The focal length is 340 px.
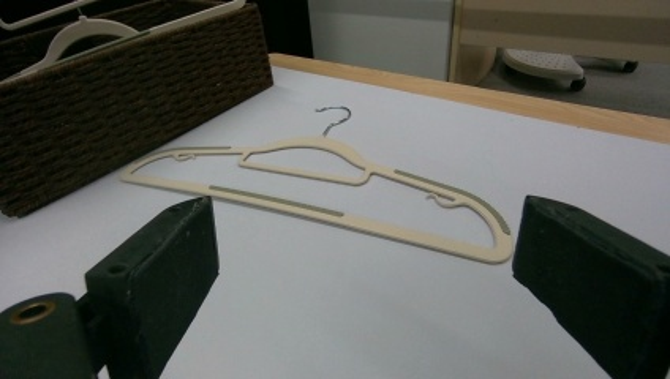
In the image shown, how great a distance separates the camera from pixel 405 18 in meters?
1.448

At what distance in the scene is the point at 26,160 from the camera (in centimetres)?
34.3

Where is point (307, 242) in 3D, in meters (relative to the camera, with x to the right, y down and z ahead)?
(-0.023, 0.044, 0.286)

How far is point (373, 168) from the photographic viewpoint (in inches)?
13.85

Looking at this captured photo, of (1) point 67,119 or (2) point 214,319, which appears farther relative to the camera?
(1) point 67,119

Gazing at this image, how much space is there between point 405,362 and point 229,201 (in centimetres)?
21.9

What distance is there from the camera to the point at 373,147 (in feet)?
1.256

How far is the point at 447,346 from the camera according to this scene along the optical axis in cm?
20.7

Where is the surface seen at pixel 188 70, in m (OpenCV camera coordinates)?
(-0.186, -0.152, 0.436)

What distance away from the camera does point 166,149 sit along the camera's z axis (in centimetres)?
43.7

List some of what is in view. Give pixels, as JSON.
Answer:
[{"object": "hanger", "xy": [316, 190]}]

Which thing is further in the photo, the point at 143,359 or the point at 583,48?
the point at 583,48

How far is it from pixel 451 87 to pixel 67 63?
0.479m

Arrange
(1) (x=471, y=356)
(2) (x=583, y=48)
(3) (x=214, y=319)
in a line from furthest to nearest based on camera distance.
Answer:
(2) (x=583, y=48) → (3) (x=214, y=319) → (1) (x=471, y=356)

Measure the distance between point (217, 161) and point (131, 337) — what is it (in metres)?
0.356

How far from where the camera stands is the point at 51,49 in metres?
0.448

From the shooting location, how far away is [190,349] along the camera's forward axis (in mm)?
224

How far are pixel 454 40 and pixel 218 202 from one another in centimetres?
139.6
